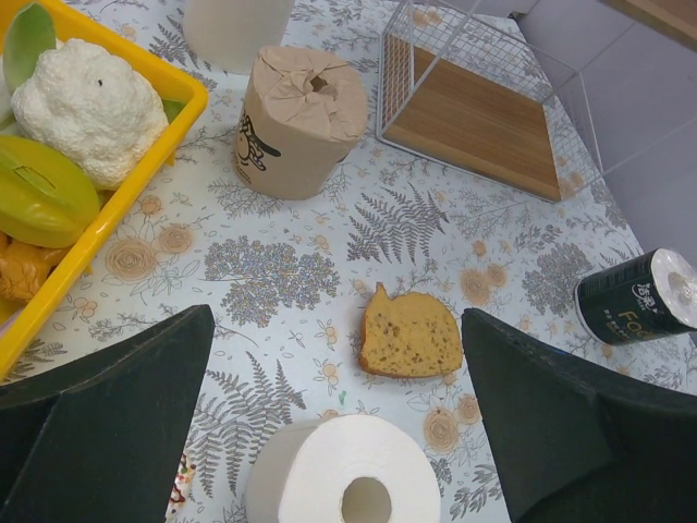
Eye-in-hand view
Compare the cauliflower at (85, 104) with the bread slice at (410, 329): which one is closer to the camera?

The cauliflower

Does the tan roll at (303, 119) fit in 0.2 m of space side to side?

Yep

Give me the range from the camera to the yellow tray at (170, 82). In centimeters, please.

Roughly 37.7 cm

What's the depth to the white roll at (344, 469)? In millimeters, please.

Roughly 265 mm

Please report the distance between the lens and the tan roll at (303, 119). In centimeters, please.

Roughly 34.5 cm

